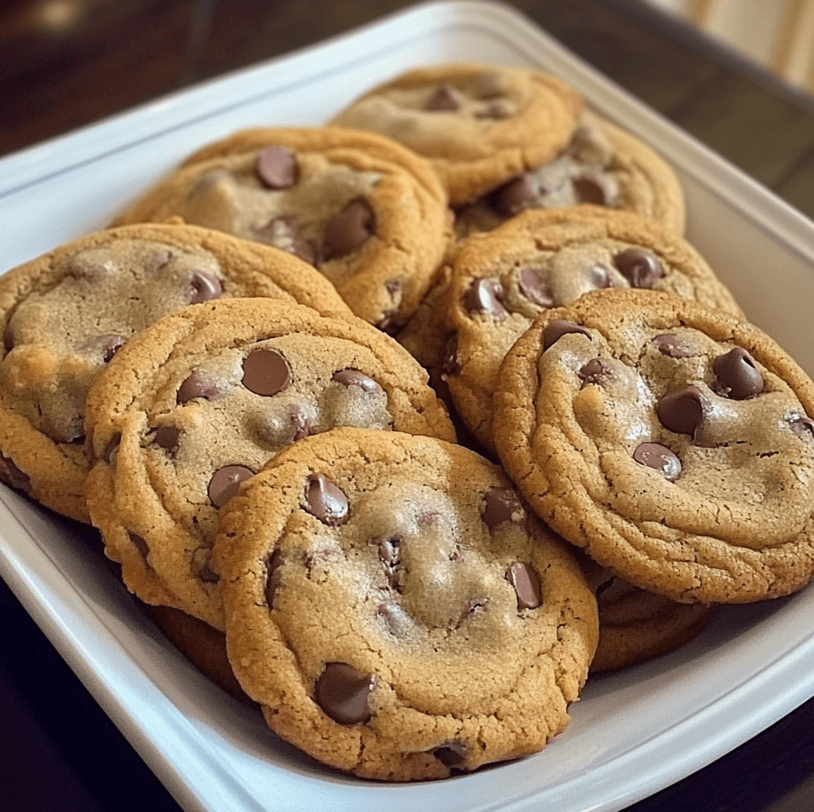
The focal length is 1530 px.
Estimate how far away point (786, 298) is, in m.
0.406
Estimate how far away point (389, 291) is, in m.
0.381
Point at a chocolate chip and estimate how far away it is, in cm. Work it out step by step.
Pixel: (348, 229)
Opposite edges: (323, 259), (369, 204)
Apparent size = sqrt((369 - 323)^2 + (259 - 204)^2) = 72 px
Actual size: about 1.8 cm
Distance from the camera = focal length * actual size / apparent size = 1530 * 1.8 / 72 = 38.2 cm
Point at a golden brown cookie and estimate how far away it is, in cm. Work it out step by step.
Pixel: (399, 606)
Opposite edges: (229, 502), (566, 709)
Apparent size = sqrt((566 - 229)^2 + (709 - 502)^2) = 395 px
Actual size: about 8.2 cm
Distance from the camera = focal length * actual size / apparent size = 1530 * 8.2 / 395 = 31.8 cm
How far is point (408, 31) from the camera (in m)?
0.489
